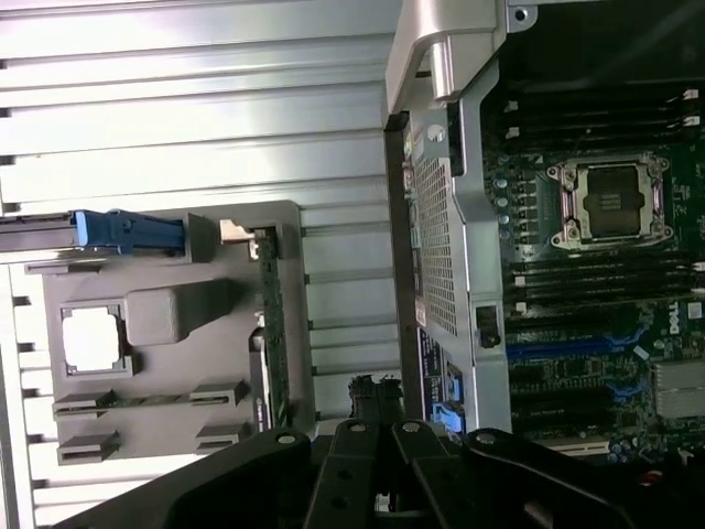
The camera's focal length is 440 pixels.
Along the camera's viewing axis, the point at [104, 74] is 0.362 m out.
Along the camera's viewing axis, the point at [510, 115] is 0.341 m out.
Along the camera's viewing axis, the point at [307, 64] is 0.360 m out.
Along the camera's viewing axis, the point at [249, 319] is 0.363 m out.
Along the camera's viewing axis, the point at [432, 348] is 0.354 m out.
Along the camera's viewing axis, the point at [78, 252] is 0.220 m out.
